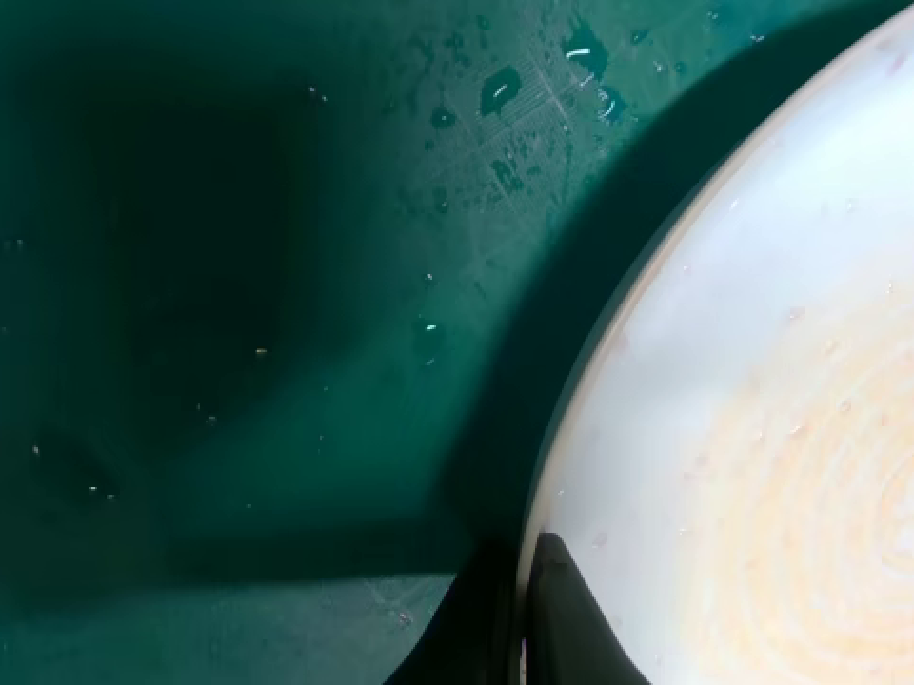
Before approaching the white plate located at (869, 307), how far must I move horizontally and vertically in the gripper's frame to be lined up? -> It's 60 millimetres to the right and 33 millimetres up in the gripper's frame.
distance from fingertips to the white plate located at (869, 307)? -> It measures 72 millimetres.
